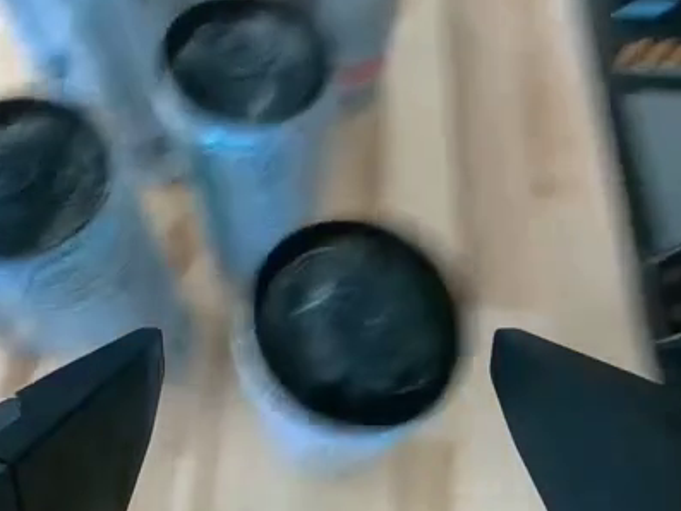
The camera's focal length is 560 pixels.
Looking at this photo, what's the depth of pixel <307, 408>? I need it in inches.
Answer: 4.9 in
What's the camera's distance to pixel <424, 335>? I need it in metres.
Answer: 0.133 m
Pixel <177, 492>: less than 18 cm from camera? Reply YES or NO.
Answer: NO
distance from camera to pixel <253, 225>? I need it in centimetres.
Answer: 19.9 cm
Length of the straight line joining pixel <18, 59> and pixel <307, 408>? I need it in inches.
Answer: 13.7 in
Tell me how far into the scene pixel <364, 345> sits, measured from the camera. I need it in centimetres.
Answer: 13.1 cm
